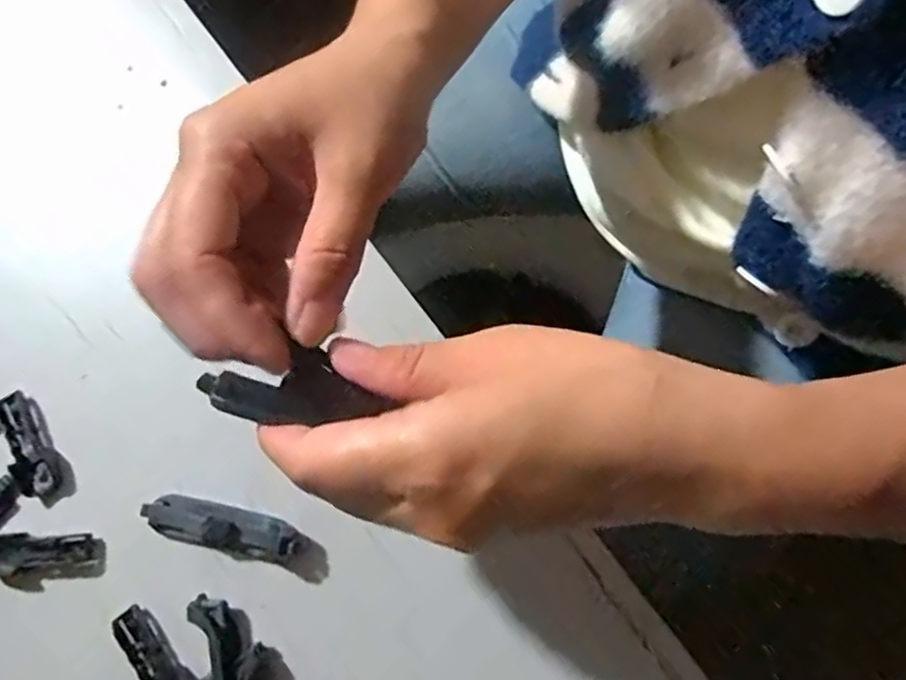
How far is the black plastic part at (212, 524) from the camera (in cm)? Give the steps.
Endpoints: (141, 508), (301, 546)
Actual span ≈ 7.3 cm
Span in pixels = √((301 − 141)² + (546 − 508)²) = 164 px
Focal length ≈ 670 px
Distance from the camera = focal length × actual span ÷ span in pixels = 670 × 7.3 ÷ 164 = 29.8 cm
